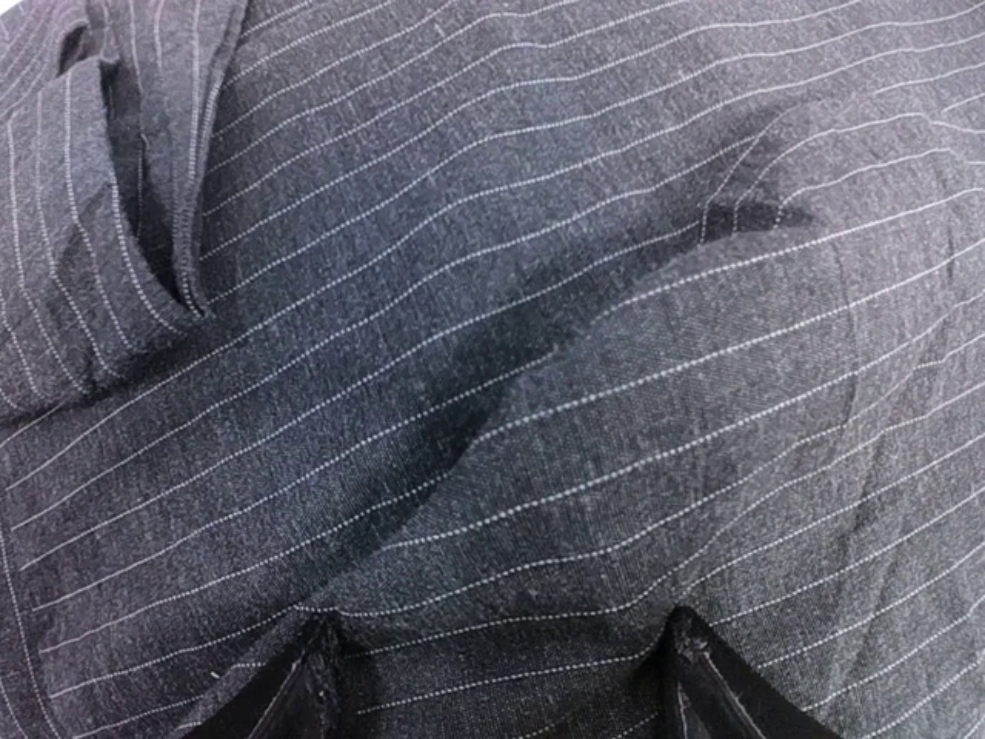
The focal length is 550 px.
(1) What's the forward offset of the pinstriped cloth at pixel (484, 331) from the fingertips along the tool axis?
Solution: 0.033 meters
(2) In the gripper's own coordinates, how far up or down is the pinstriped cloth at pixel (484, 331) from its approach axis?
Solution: 0.049 meters up
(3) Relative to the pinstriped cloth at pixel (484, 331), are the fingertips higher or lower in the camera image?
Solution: lower
